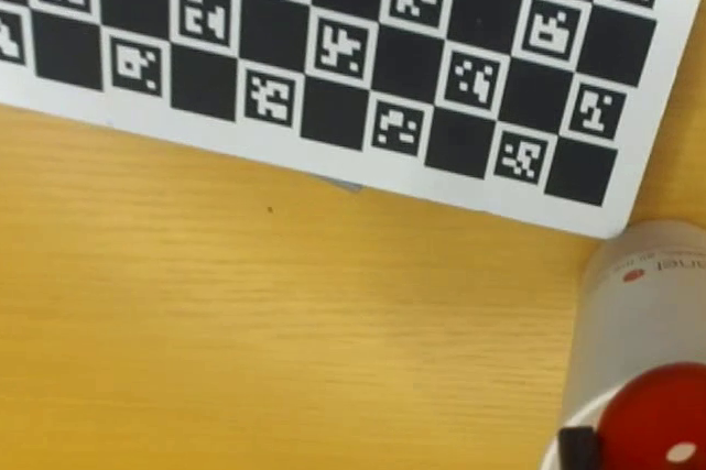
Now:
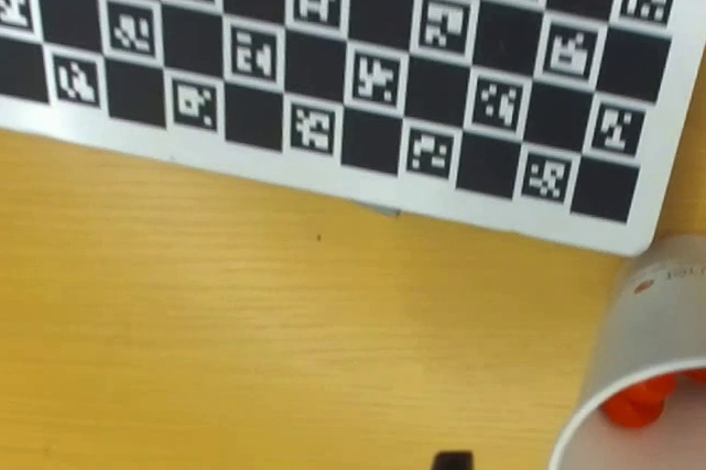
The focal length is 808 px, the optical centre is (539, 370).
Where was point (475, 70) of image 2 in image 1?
[449, 44]
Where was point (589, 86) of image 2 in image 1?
[570, 66]
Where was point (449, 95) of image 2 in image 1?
[421, 69]
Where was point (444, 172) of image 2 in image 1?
[412, 148]
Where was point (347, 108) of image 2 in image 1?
[309, 77]
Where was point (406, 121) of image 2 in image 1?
[374, 94]
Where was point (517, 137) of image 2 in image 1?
[491, 115]
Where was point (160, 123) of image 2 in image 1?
[96, 85]
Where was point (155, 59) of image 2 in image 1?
[91, 15]
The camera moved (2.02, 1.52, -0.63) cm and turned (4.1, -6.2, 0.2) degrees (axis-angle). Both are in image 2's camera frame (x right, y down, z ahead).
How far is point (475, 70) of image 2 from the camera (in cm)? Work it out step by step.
Same point in image 1: (449, 44)
Lens distortion: small
Without the rotation = (449, 44) rotated by (-4.1, 6.2, -0.2) degrees = (537, 111)
Disparity in x = 537 - 475 = 62 px
Pixels from centre = 537 - 539 = -2 px
Depth = (focal length × move right - pixels from centre × move ahead) / disparity = (808 × 2.02 - (-2) × (-0.63)) / 62 = (1632.16 - 1.26) / 62 = 1630.9 / 62 = 26.3 cm
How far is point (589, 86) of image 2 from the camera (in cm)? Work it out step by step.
Same point in image 1: (570, 66)
Lens distortion: small
Without the rotation = (570, 66) rotated by (-4.1, 6.2, -0.2) degrees = (656, 128)
Disparity in x = 656 - 589 = 67 px
Pixels from centre = 656 - 539 = 117 px
Depth = (focal length × move right - pixels from centre × move ahead) / disparity = (808 × 2.02 - 117 × (-0.63)) / 67 = (1632.16 - (-73.71)) / 67 = 1705.87 / 67 = 25.5 cm
